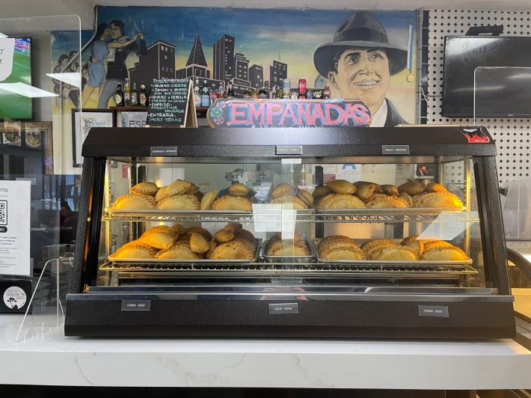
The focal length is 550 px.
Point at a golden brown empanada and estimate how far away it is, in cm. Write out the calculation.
Pixel: (340, 202)
Opposite edges: (318, 202), (364, 203)
Apparent size = √((364 − 318)² + (203 − 202)²) = 46 px
Actual size ≈ 12.9 cm
Depth = focal length × actual size ÷ apparent size = 550 × 12.9 ÷ 46 = 154.2 cm
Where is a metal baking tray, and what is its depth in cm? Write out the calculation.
Pixel: (387, 261)
Opposite edges: (315, 255), (470, 264)
Apparent size = √((470 − 315)² + (264 − 255)²) = 155 px
Actual size ≈ 42.0 cm
Depth = focal length × actual size ÷ apparent size = 550 × 42.0 ÷ 155 = 149.0 cm
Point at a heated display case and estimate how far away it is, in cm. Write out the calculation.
Pixel: (289, 234)
Opposite edges: (80, 234), (502, 234)
Apparent size = 502 − 80 = 422 px
Actual size ≈ 114.8 cm
Depth = focal length × actual size ÷ apparent size = 550 × 114.8 ÷ 422 = 149.6 cm
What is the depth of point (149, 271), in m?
1.492
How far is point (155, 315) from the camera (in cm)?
139.2
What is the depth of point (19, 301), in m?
1.577
